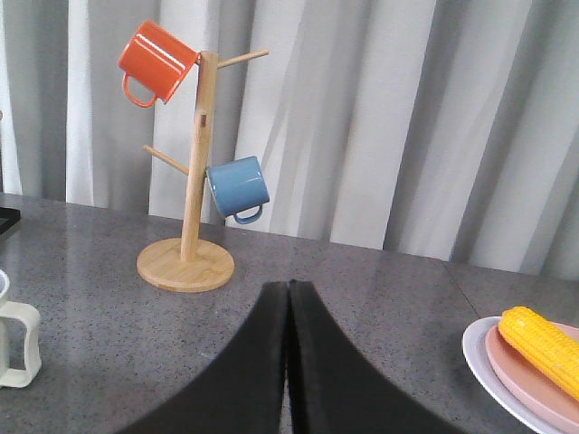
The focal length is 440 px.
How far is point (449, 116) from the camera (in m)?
0.689
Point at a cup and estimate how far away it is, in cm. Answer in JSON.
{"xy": [154, 58], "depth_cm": 48.4}
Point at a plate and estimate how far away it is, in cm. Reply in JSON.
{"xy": [475, 334], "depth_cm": 52.7}
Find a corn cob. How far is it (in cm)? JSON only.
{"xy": [539, 341], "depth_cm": 48.1}
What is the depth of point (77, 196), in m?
0.742
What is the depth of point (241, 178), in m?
0.556
